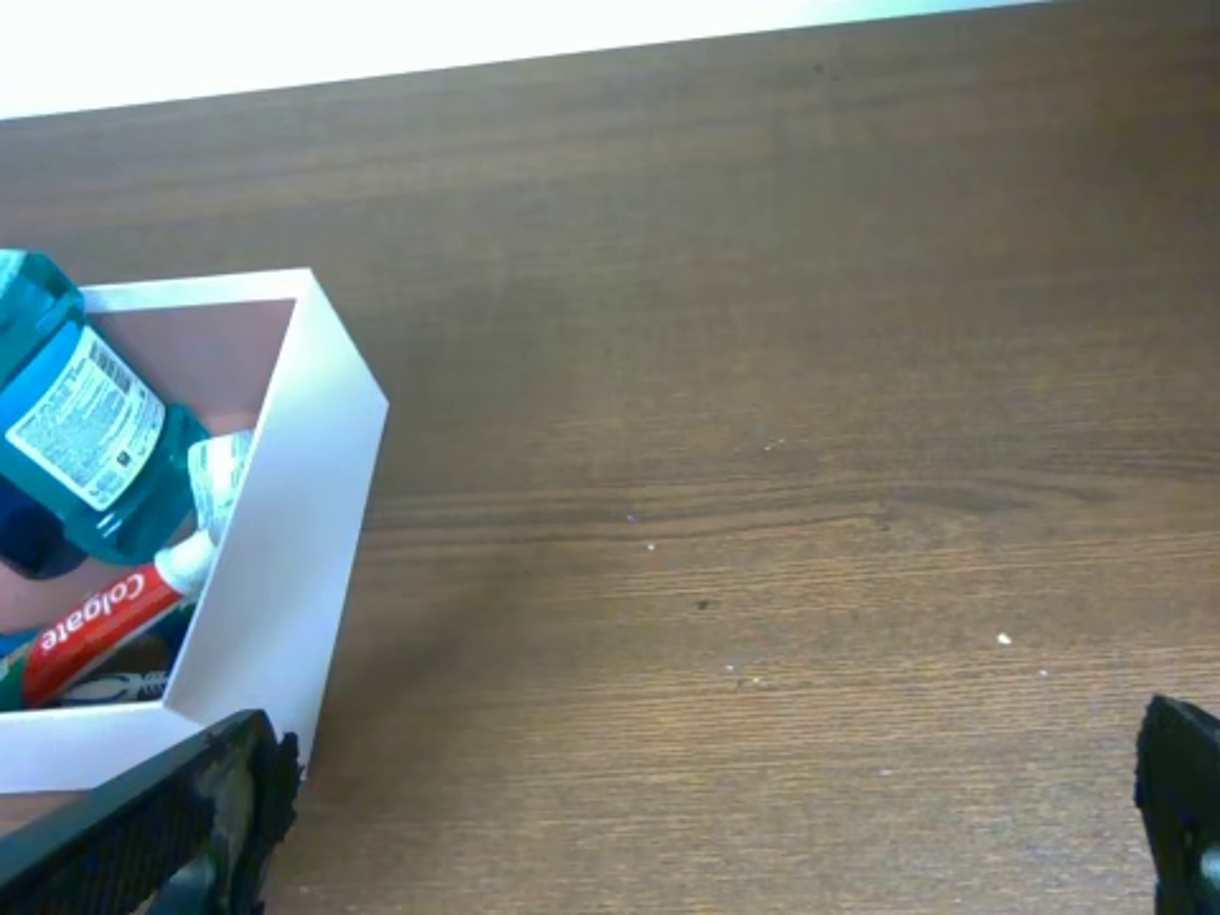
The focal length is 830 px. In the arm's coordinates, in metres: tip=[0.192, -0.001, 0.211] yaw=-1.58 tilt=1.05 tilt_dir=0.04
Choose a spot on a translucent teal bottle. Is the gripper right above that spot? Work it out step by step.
Translucent teal bottle: pixel (1, 372)
Spot straight below the gripper: below the image
Offset right in the image: about -0.263 m
Offset up in the image: about 0.172 m
Image right, in the arm's axes = (cos(yaw), sin(yaw)) = (cos(-1.58), sin(-1.58)) = (-0.009, -1.000)
Image up, in the arm's axes = (-sin(yaw), cos(yaw)) = (1.000, -0.009)
Move = offset right * image right + offset up * image up = -0.263 * (-0.009, -1.000) + 0.172 * (1.000, -0.009) = (0.174, 0.261) m
Goal = tip + move = (0.192, -0.001) + (0.174, 0.261) = (0.366, 0.260) m
Distance to move = sqrt(0.174^2 + 0.261^2) = 0.314 m
Lined up (within 0.02 m)? 0.314 >= 0.02, so no
